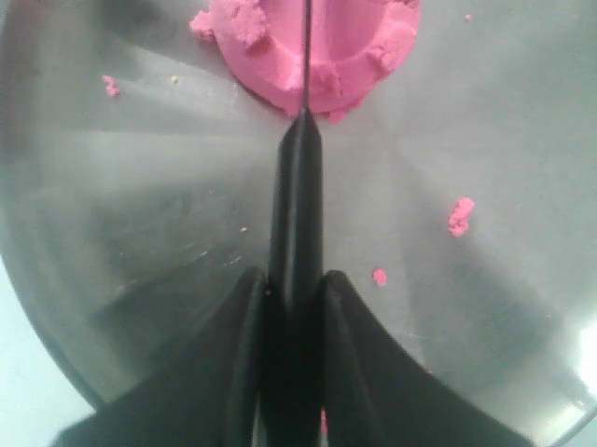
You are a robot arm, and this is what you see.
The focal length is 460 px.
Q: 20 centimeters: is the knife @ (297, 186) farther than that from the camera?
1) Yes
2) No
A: 2
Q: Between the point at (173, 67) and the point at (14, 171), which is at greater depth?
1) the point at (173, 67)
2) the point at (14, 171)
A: 1
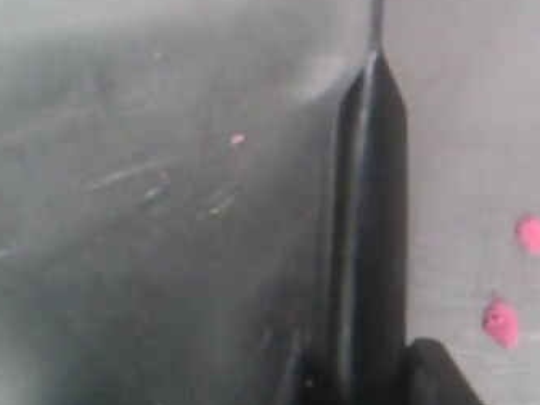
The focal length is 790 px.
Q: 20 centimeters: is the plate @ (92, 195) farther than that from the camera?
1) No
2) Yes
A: 1
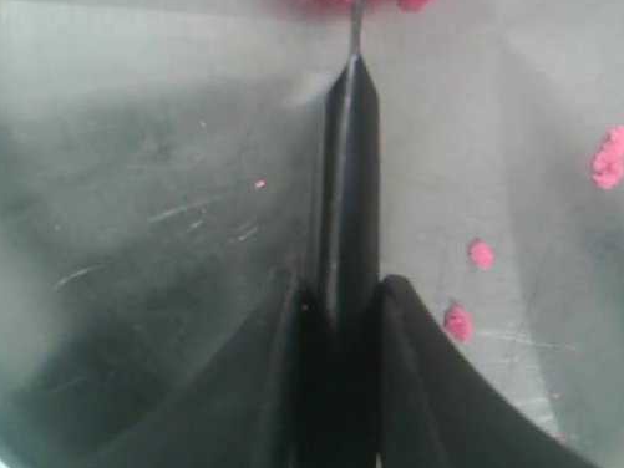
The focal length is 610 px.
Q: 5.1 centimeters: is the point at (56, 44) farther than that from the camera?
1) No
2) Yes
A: 2
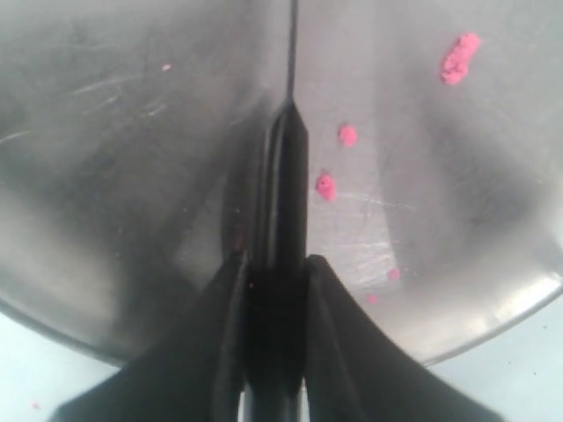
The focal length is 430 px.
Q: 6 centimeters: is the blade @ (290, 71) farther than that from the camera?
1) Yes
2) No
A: 1
